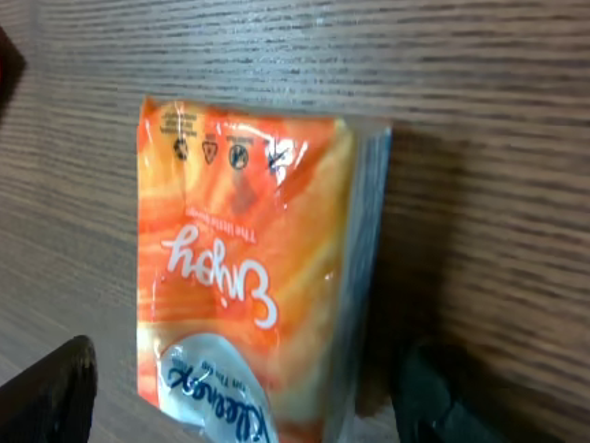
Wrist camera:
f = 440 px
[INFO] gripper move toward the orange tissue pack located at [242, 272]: Left 0 centimetres, up 3 centimetres and back 1 centimetre
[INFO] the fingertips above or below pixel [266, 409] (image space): Above
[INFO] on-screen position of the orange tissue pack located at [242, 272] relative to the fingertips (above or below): Above
